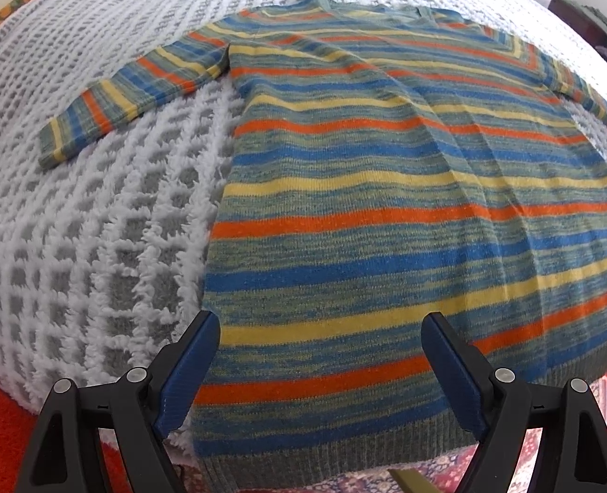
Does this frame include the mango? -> No.
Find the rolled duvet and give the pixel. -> I don't see a rolled duvet.
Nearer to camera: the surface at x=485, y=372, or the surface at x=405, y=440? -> The closer one is the surface at x=485, y=372.
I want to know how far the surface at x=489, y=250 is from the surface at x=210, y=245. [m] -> Looks like 0.151 metres.
